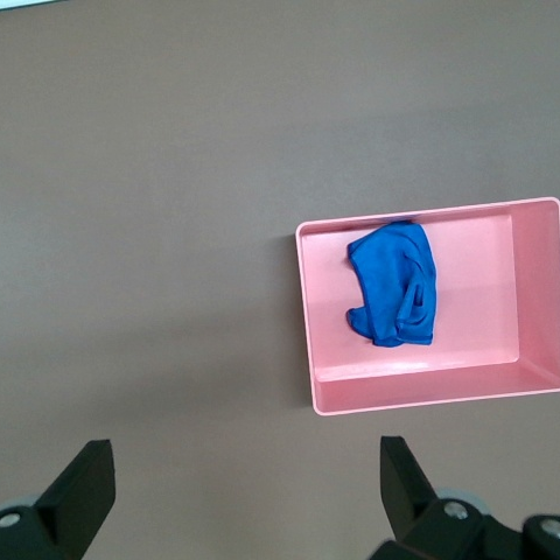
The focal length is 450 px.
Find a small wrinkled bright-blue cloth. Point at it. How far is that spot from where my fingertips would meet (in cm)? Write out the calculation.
Where the fingertips would meet: at (247, 446), depth: about 16.4 cm
Small wrinkled bright-blue cloth: at (392, 298), depth: about 62.2 cm
Ahead = object depth - fingertip depth = 62.2 - 16.4 = 45.8 cm
Right of the fingertips: about 17.0 cm
Down from the fingertips: about -3.7 cm
Total distance = sqrt(ahead^2 + right^2 + down^2) = sqrt(45.8^2 + 17.0^2 + (-3.7)^2) = 49.0 cm
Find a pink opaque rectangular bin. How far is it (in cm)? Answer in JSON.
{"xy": [537, 293], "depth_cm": 59.9}
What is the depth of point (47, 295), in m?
0.652
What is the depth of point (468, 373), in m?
0.636
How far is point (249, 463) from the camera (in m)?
0.673
